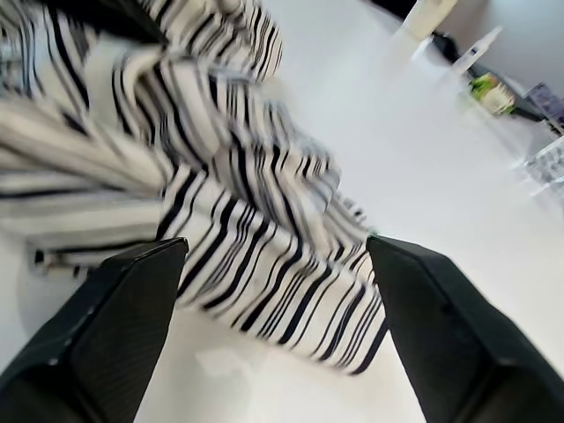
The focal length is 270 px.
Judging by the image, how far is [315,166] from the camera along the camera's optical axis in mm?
170

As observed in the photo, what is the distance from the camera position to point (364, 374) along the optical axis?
5.56 inches

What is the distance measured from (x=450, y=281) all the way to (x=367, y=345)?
0.323 feet

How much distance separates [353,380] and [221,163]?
0.13 m

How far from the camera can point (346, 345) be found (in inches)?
5.57

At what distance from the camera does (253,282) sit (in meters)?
0.13

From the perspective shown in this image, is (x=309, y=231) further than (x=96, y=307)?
Yes

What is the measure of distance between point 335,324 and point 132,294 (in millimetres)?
106

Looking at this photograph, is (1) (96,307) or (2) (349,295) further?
(2) (349,295)

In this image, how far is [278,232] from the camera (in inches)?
5.12

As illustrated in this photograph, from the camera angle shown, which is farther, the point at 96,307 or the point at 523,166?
the point at 523,166

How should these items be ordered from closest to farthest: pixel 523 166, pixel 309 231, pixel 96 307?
pixel 96 307 < pixel 309 231 < pixel 523 166

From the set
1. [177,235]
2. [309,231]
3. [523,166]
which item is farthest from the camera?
[523,166]

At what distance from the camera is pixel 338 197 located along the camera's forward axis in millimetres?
187

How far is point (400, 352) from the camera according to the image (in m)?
0.08

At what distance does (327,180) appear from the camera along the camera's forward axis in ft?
0.59

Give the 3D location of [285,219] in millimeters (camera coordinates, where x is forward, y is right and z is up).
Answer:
(147, 2, 4)

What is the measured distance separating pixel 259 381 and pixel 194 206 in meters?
0.08

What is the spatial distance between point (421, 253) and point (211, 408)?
0.10 m

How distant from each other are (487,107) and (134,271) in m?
0.74

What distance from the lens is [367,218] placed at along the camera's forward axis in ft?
0.67

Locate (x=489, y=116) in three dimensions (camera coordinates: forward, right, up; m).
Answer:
(0.533, 0.418, 0.223)

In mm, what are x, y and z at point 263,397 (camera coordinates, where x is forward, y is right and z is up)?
(117, -8, -74)
